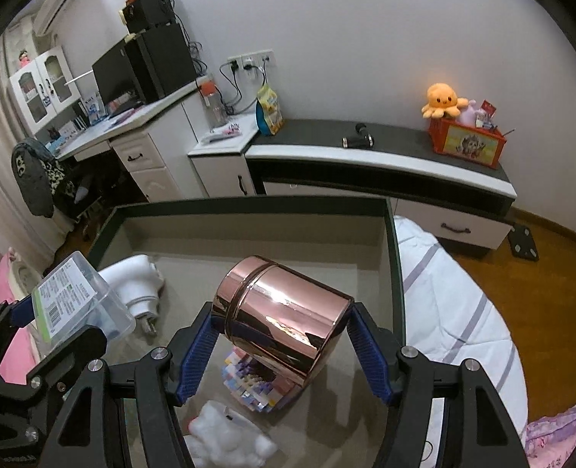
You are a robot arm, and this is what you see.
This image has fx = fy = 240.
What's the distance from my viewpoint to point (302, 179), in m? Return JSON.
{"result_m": 0.97}
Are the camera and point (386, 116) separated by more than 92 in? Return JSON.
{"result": false}
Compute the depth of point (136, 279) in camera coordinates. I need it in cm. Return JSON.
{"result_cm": 17}
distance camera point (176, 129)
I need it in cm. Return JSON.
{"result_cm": 91}
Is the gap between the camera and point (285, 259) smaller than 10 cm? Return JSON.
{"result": false}
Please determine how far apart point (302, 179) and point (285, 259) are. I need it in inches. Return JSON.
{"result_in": 32}
